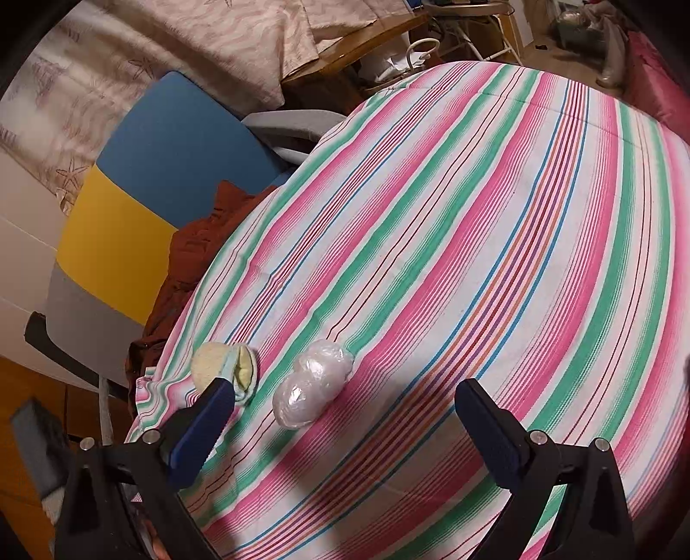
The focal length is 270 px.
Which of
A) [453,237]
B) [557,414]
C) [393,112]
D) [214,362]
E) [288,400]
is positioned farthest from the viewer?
[393,112]

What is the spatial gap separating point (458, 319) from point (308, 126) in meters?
0.432

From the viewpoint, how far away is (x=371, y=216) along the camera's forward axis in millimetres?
228

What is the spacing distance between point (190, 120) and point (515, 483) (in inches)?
36.00

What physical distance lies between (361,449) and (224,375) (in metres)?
0.127

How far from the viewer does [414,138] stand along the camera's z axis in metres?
0.237

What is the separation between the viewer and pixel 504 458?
6.3cm

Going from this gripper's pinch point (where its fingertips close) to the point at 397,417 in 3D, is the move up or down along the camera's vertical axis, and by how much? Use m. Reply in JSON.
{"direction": "down", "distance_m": 0.037}

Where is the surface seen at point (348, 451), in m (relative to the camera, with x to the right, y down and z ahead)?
(0.003, 0.103, 0.163)

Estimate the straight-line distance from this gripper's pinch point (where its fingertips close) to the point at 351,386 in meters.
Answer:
0.058

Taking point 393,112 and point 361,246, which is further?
point 393,112

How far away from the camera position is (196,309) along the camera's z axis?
0.311 meters

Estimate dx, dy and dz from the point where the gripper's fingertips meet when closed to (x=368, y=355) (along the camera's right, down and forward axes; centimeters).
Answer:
(1.6, 0.1, 5.4)

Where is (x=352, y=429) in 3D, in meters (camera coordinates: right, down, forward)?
(0.006, 0.088, 0.168)

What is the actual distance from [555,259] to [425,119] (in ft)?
0.699

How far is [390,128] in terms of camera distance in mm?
263

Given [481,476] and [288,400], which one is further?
[288,400]

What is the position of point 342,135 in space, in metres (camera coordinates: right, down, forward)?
(-0.002, -0.215, 0.293)

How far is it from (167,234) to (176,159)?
0.773 ft

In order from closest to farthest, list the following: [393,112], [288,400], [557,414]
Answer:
[557,414] < [288,400] < [393,112]

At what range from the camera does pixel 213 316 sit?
0.291 meters

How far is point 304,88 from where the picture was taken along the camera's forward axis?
1.835ft

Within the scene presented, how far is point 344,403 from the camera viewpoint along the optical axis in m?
0.180

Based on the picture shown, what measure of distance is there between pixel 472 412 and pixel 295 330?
166 millimetres

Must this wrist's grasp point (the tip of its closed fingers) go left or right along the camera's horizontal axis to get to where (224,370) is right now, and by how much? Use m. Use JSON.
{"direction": "left", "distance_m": 0.103}

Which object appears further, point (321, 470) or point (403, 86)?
point (403, 86)

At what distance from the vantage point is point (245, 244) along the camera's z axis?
0.975ft
